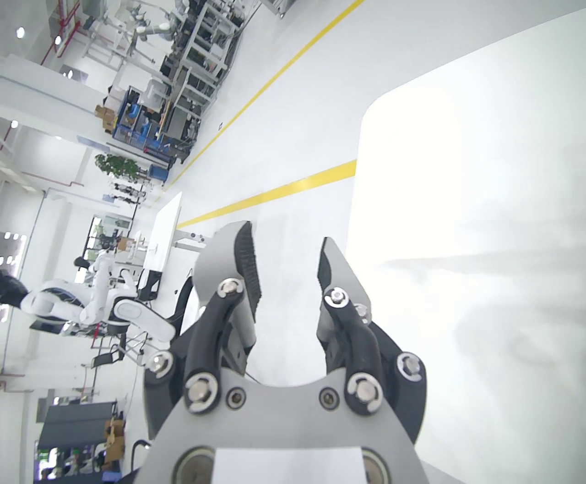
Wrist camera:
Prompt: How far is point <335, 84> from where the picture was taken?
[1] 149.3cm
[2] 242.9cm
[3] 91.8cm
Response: [1]

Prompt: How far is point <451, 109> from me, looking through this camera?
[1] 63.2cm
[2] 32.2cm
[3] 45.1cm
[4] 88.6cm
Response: [2]

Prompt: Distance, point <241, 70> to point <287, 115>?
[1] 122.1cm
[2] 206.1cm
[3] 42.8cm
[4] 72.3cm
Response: [2]

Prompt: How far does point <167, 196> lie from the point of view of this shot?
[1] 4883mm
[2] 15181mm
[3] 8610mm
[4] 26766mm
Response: [1]

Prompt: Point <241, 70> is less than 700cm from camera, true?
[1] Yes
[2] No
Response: [1]

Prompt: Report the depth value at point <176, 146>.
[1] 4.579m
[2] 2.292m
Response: [1]

